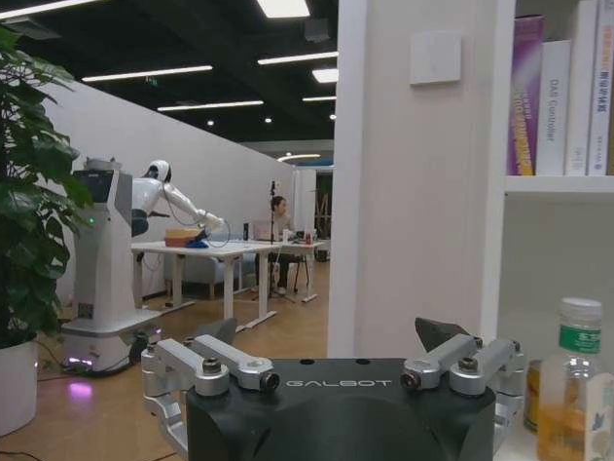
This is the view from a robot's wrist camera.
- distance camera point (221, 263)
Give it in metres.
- Roughly 4.547 m.
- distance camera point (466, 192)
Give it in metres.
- Roughly 0.693 m.
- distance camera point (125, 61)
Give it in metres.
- Roughly 6.970 m.
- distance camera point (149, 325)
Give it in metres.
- Roughly 2.725 m.
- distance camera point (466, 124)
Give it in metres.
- Roughly 0.688 m.
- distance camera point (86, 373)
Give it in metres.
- Roughly 2.385 m.
